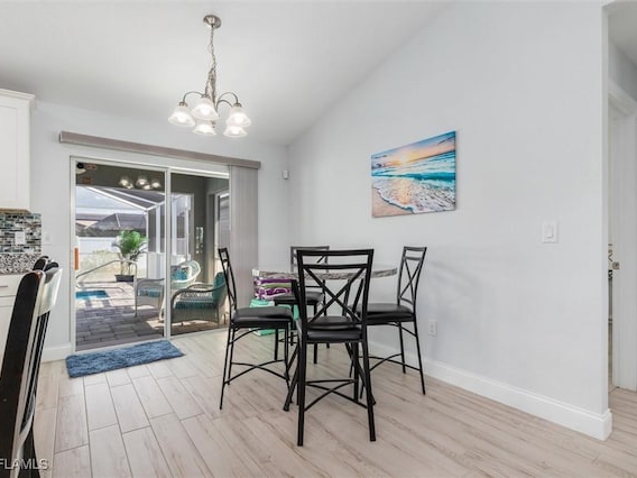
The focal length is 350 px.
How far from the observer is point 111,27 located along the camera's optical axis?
2.65 meters

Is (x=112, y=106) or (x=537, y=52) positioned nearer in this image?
(x=537, y=52)

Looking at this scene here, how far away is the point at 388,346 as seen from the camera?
332 centimetres

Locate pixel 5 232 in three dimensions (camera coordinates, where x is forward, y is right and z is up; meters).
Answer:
(3.22, -2.79, 0.06)

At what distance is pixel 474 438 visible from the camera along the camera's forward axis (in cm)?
195

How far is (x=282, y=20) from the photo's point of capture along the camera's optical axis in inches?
108

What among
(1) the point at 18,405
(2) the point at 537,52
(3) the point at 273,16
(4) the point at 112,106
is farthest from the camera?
(4) the point at 112,106

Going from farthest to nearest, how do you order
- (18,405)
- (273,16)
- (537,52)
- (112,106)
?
(112,106) → (273,16) → (537,52) → (18,405)

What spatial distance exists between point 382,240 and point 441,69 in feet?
5.08

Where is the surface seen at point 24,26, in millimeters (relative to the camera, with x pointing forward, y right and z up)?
(2578, -2103, 1521)

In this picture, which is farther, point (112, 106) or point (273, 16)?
point (112, 106)

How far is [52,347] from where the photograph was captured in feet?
11.2

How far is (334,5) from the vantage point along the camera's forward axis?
2.67m

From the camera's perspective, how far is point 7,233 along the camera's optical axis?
323cm

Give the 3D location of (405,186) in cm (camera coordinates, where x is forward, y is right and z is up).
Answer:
(310, 78, 47)

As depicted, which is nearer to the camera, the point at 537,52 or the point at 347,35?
the point at 537,52

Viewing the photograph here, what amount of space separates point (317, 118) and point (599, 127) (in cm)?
295

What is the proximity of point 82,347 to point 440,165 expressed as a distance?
3.87 m

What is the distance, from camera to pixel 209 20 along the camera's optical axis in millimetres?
2594

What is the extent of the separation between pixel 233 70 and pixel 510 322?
312 cm

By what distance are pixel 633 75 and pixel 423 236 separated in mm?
1922

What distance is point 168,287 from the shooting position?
4.14 m

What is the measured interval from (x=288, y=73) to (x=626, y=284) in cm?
339
